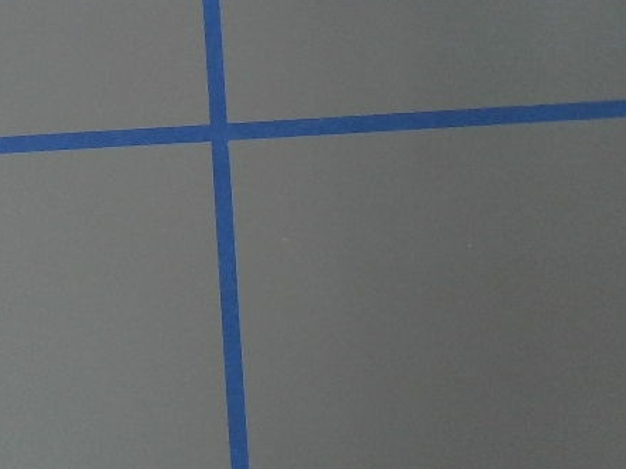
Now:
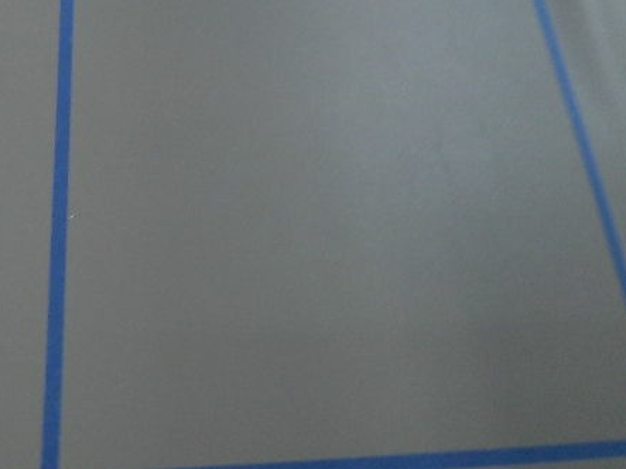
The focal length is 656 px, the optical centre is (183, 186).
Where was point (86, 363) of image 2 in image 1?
[246, 19]
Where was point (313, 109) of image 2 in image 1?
out of view
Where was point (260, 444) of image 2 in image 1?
[431, 91]
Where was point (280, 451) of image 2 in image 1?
[453, 97]
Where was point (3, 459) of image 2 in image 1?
[173, 110]
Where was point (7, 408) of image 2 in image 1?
[172, 65]
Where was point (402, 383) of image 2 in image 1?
[595, 25]
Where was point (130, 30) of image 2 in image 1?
out of view
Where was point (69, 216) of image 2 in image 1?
out of view
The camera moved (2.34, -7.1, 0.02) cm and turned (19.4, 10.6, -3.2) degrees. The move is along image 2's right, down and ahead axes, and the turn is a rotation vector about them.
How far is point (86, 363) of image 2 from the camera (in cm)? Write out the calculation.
Same point in image 1: (246, 19)
Lens distortion: small
Corrected for the turn = (246, 19) rotated by (-19.4, -10.6, 3.2) degrees = (126, 246)
Disparity in y = 246 − 363 = -117 px
Pixels from centre = 246 − 186 = 60 px
Depth = (focal length × move down − pixels from centre × move ahead) / disparity = (656 × (-7.1) − 60 × 0.02) / (-117) = (-4657.6 − 1.2) / (-117) = -4658.8 / (-117) = 39.8 cm
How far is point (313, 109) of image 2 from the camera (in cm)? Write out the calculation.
Same point in image 1: out of view, so can't triangulate
Depth by eye ≈ 48.7 cm
